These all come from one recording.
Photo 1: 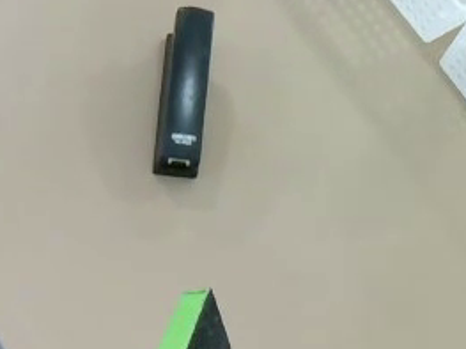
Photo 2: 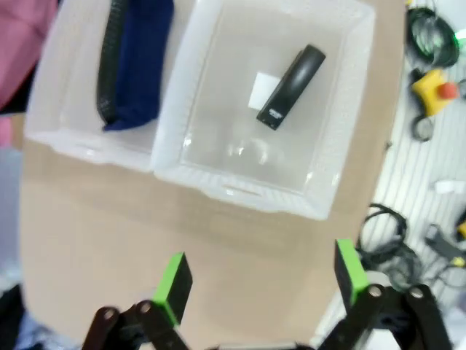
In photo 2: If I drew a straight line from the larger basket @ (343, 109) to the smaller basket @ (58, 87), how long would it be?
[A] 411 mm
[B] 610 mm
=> [A] 411 mm
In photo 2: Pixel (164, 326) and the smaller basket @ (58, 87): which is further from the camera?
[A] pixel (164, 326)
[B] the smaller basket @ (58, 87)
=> [B] the smaller basket @ (58, 87)
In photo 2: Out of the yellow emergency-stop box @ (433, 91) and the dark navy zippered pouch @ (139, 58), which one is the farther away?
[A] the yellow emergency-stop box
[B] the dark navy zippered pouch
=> [A] the yellow emergency-stop box
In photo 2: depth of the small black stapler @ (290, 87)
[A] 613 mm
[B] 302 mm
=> [B] 302 mm
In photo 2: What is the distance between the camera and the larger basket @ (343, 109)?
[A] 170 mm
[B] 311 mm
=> [B] 311 mm
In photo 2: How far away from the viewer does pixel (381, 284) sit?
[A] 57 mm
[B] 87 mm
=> [B] 87 mm
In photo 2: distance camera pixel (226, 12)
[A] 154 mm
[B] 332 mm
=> [B] 332 mm
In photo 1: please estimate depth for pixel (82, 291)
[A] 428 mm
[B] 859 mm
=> [A] 428 mm
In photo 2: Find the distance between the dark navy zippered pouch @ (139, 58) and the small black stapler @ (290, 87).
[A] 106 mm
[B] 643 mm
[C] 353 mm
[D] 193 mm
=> [D] 193 mm
